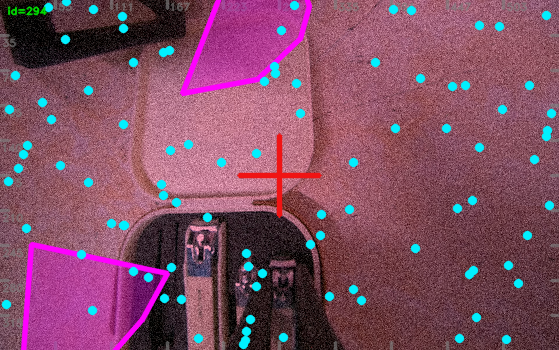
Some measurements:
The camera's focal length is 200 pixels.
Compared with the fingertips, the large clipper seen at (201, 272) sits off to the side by 4.3cm left.
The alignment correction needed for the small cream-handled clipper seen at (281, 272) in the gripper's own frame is 0.1cm right and 0.9cm up.
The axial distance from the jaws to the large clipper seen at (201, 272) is 1.0cm.
